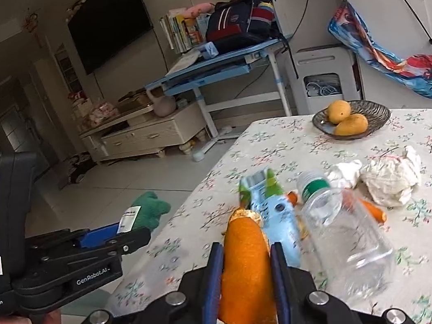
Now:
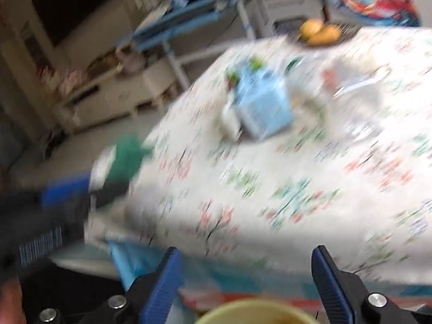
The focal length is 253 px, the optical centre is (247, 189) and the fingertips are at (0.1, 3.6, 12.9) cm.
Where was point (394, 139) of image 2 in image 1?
[398, 299]
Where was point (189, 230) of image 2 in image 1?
out of view
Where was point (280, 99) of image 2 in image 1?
[290, 245]
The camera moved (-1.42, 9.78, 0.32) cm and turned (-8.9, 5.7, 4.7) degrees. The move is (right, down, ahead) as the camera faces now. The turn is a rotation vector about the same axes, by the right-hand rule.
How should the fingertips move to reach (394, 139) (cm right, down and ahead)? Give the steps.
Match in image 1: (398, 299)
Lens distortion: too large to triangulate
Depth by eye: about 18.9 cm
Right of the camera: about 12.8 cm
Down from the camera: about -4.4 cm
Offset = (right, down, depth) - fingertips = (12.8, -4.4, 18.9) - (0.1, 3.6, 12.9) = (12.7, -8.0, 6.0) cm
Between the fingers? no
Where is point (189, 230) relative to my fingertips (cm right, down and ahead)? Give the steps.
Match in image 1: out of view, so can't triangulate
Depth by eye: about 20.4 cm
Right of the camera: about -4.8 cm
Down from the camera: about 3.4 cm
Offset = (right, down, depth) - fingertips = (-4.8, 3.4, 20.4) - (0.1, 3.6, 12.9) = (-4.9, -0.2, 7.5) cm
Between the fingers? no
